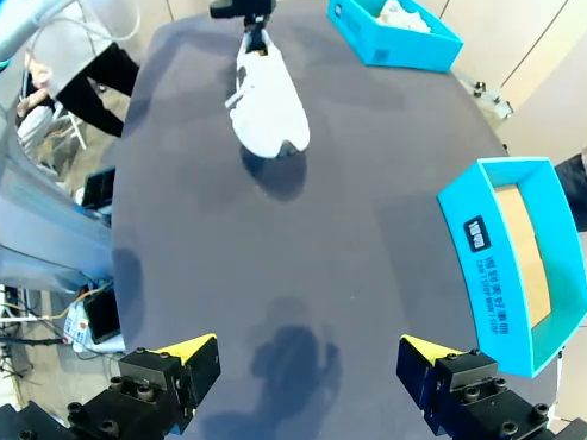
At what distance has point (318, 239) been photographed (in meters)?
0.41

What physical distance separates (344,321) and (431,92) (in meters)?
0.63

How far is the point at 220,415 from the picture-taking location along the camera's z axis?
0.30 meters

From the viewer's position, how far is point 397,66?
577 mm

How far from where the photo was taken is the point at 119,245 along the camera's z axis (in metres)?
0.40

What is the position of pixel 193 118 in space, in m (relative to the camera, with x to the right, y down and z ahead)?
(-0.224, -0.231, 0.498)

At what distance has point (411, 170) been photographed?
18.02 inches

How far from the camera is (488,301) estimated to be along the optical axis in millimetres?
316

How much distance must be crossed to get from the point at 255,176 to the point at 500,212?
413mm

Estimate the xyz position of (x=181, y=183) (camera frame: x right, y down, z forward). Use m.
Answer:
(-0.212, -0.073, 0.442)

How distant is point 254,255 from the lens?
397mm

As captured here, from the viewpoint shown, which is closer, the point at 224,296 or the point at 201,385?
the point at 201,385

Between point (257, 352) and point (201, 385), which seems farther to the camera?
point (257, 352)

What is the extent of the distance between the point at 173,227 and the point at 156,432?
41.0 centimetres

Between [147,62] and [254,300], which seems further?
[147,62]

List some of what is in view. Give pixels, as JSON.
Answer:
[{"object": "shoe", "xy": [267, 105]}]

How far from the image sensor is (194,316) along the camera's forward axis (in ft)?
1.19

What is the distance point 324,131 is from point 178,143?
30.4 centimetres
